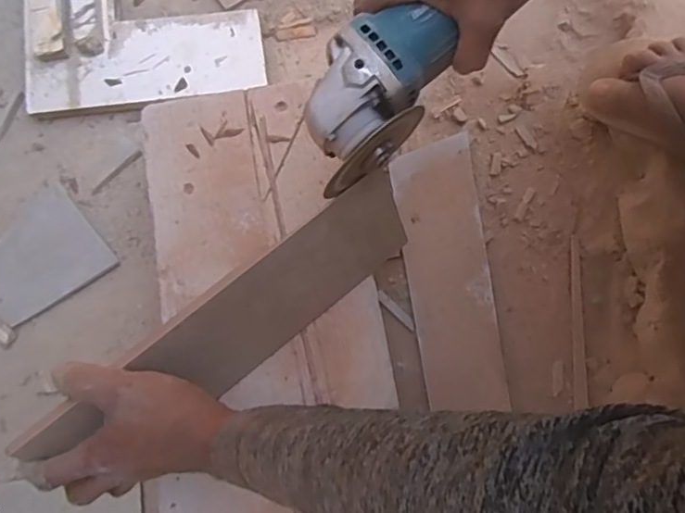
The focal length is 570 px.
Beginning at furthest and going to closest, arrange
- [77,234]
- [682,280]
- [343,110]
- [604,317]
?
[77,234] → [604,317] → [682,280] → [343,110]

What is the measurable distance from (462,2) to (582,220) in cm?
31.5

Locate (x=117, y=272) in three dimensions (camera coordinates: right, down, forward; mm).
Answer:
(-235, 17, 620)

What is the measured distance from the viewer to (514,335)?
0.579 metres

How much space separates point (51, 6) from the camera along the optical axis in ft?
2.128

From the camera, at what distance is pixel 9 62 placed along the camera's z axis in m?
0.676

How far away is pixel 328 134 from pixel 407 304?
266mm

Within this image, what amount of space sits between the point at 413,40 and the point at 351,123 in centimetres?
6.9

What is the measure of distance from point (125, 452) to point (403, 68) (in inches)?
12.18

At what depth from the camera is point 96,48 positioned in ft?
2.123

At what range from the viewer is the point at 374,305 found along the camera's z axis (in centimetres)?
52.5

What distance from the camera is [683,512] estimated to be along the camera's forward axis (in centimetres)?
16.5

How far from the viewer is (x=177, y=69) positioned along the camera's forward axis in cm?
64.5

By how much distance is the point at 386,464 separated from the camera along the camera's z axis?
0.269 metres

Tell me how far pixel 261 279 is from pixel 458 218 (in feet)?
0.855

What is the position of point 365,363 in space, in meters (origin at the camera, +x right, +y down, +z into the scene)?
(0.021, 0.095, 0.509)

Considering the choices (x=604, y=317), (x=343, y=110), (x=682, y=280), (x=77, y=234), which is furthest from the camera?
(x=77, y=234)

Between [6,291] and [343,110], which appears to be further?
[6,291]

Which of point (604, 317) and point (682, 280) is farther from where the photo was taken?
point (604, 317)

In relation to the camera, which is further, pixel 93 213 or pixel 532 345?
pixel 93 213

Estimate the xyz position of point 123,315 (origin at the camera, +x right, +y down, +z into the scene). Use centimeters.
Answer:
(-22.4, 6.1, 60.8)

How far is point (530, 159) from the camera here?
613mm

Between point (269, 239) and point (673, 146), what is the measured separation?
0.395 metres
